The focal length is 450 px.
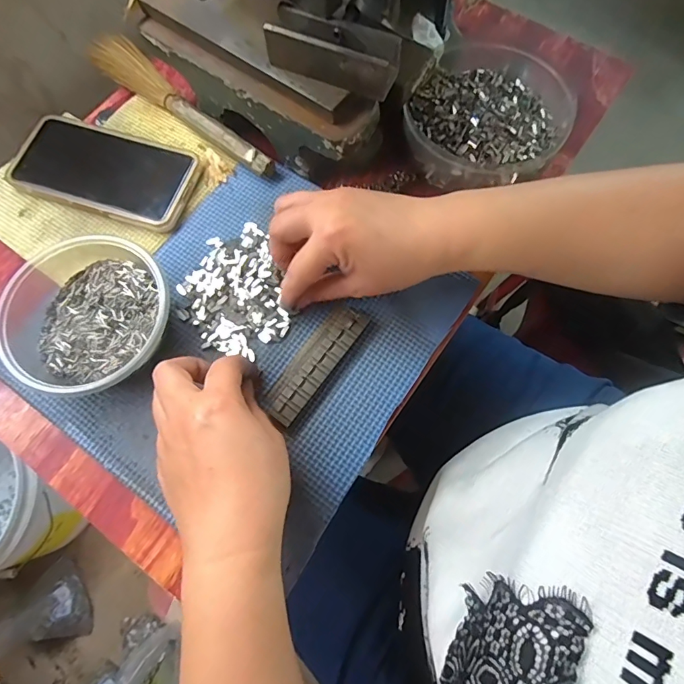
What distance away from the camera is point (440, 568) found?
29.6 cm

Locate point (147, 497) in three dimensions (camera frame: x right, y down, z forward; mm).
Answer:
(-133, 106, 306)

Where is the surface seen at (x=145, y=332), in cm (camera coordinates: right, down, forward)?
(-14.1, -0.7, 32.1)

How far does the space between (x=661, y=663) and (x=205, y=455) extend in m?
0.210

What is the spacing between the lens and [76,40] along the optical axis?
51.1 cm

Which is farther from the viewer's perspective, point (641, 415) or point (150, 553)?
point (150, 553)

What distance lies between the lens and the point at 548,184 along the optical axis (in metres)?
0.301

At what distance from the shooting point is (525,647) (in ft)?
0.582

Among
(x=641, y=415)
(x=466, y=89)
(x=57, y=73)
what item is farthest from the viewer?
(x=57, y=73)

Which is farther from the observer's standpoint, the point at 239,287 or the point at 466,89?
the point at 466,89

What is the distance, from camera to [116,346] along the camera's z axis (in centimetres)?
31.7

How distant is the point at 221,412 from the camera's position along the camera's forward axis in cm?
24.8

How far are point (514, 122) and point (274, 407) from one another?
0.998 feet

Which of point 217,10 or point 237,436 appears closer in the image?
point 237,436

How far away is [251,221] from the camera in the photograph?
0.375 m

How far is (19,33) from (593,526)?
0.665 metres

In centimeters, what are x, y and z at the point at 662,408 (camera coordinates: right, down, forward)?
(14.6, 3.0, 20.4)

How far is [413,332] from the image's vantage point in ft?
1.115

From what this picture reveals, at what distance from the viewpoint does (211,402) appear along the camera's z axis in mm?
252

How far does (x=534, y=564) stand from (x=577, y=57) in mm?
466

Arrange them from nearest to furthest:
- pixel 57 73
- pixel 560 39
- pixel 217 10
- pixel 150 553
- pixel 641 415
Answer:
pixel 641 415 < pixel 150 553 < pixel 217 10 < pixel 560 39 < pixel 57 73

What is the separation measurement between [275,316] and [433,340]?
0.122 m

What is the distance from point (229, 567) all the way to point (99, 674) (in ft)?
2.787
